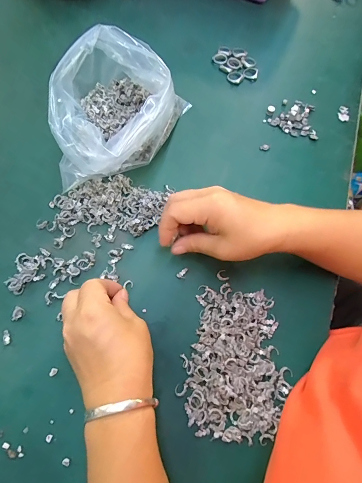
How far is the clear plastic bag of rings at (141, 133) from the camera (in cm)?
34.8
